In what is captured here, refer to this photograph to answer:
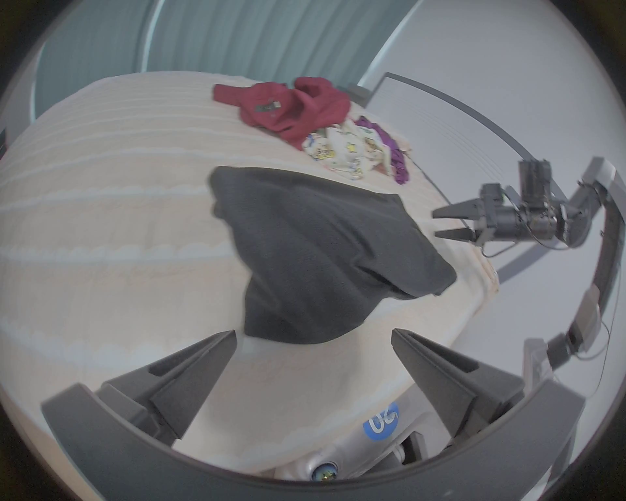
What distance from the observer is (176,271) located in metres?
0.105

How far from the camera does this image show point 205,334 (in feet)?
0.305

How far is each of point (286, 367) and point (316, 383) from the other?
0.026 meters

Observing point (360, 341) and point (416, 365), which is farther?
point (360, 341)

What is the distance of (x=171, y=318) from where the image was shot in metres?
0.087

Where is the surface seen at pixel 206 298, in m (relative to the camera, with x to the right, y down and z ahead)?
(-0.075, 0.034, 0.105)

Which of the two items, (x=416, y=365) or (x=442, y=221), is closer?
(x=416, y=365)

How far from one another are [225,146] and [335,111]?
0.235 m

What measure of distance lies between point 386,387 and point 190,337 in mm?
165

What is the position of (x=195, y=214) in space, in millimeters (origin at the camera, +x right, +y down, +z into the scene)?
(-109, -34, 136)

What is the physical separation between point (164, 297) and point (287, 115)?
32.0cm

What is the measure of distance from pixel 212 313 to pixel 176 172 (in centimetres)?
16.3

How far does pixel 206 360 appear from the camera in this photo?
0.061m

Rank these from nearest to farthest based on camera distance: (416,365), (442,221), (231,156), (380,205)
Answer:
(416,365) → (231,156) → (380,205) → (442,221)

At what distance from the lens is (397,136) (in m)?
0.727

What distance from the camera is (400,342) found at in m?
0.078

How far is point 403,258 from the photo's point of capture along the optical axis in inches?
7.51

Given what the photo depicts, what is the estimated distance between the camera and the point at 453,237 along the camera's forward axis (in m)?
0.262

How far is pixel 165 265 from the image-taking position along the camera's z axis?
0.335ft

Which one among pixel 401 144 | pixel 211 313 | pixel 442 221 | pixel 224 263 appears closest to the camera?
pixel 211 313

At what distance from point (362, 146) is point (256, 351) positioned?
0.346 m

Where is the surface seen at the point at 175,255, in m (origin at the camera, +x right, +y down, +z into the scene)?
(-0.107, 0.004, 0.110)
